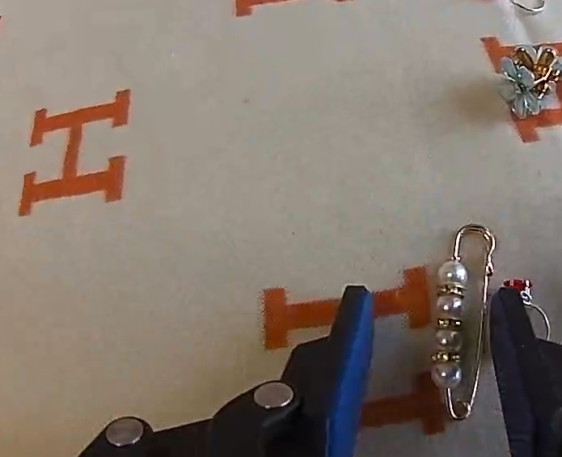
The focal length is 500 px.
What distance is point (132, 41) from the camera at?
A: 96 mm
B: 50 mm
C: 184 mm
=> C
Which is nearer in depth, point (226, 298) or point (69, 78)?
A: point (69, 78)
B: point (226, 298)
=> B
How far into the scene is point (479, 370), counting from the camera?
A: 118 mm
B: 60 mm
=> A
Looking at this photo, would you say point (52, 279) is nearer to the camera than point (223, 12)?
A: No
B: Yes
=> B
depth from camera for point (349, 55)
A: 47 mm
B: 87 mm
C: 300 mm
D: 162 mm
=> D
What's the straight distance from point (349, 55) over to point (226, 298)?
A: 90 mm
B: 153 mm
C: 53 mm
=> A
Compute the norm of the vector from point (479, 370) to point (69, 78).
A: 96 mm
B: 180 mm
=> B
